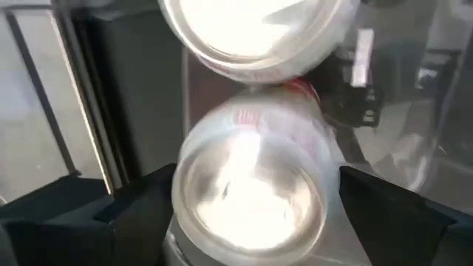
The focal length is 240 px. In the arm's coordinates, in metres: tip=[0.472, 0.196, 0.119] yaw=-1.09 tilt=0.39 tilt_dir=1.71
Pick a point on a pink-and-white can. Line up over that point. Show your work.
Pink-and-white can: pixel (251, 195)
Where the gripper would land: (260, 176)
Error right in the picture ≈ 0.005 m, ignoring height (the point only appears left of the landing spot because of the viewpoint)
Error up in the picture ≈ 0.004 m
Picture right, in the arm's axes = (cos(yaw), sin(yaw)) = (cos(-1.09), sin(-1.09)) = (0.462, -0.887)
Picture up, in the arm's axes = (-sin(yaw), cos(yaw)) = (0.887, 0.462)
Move = error right × picture right + error up × picture up = 0.005 × (0.462, -0.887) + 0.004 × (0.887, 0.462) = (0.006, -0.003) m
New position = tip + move = (0.472, 0.196) + (0.006, -0.003) = (0.478, 0.193) m
Length of the move = √(0.006² + (-0.003)²) = 0.007 m
Lined up before the move (within 0.02 m)? 0.007 < 0.02, so yes
